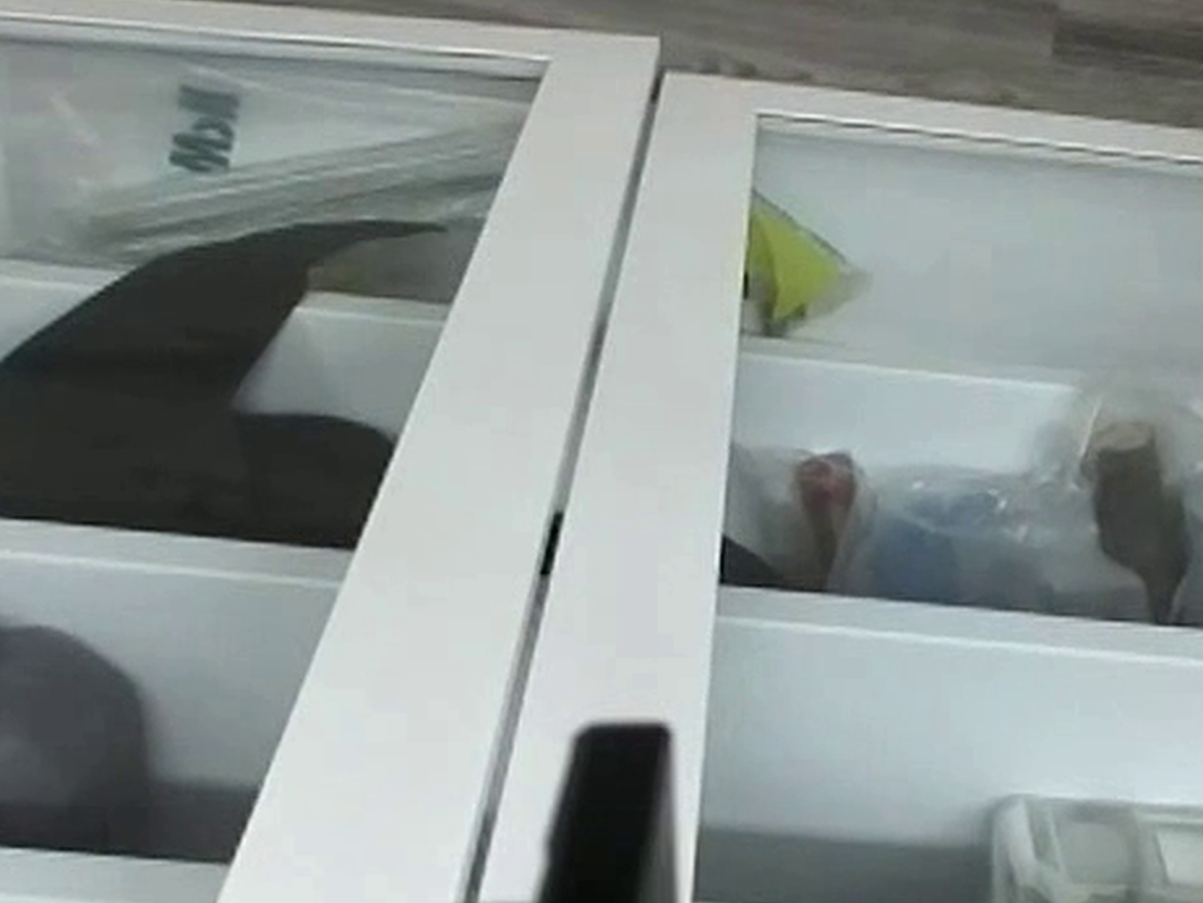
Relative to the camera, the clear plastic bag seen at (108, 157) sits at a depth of 50.3 in.
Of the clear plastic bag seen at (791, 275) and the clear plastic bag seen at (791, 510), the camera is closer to the clear plastic bag seen at (791, 510).
